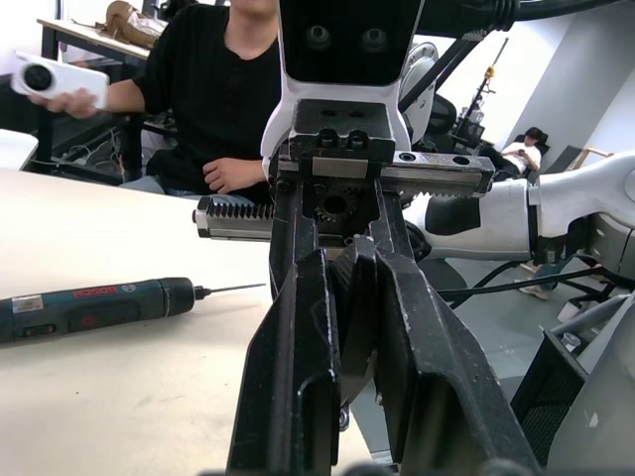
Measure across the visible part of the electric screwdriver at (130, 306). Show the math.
Physical span ~ 3.4 cm
Edges: (127, 284), (132, 320)
Span in the image = sqrt((132 - 127)**2 + (320 - 284)**2) = 36 px
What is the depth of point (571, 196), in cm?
26.1
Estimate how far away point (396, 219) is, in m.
0.123
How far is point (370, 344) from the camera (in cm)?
8.0
